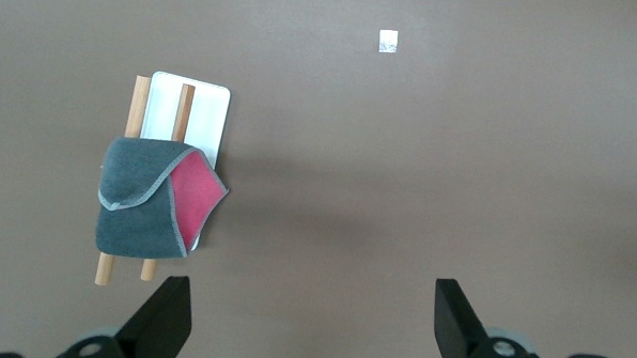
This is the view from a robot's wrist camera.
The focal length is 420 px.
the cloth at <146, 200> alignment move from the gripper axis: Left: 0.20 meters, down: 0.04 meters.
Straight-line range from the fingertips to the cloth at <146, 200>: 0.35 meters.
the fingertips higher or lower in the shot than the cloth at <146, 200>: Lower.
